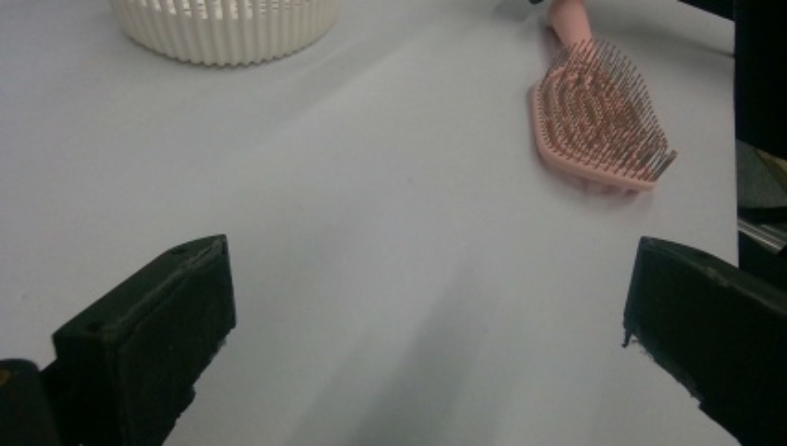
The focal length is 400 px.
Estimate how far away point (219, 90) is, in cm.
23.6
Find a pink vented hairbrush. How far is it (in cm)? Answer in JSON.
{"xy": [600, 134], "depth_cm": 24.9}
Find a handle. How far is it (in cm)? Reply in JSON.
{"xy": [568, 23], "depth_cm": 32.7}
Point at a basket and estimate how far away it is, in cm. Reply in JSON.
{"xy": [203, 32], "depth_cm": 22.1}
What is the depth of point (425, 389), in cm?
15.0
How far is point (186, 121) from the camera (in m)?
0.215
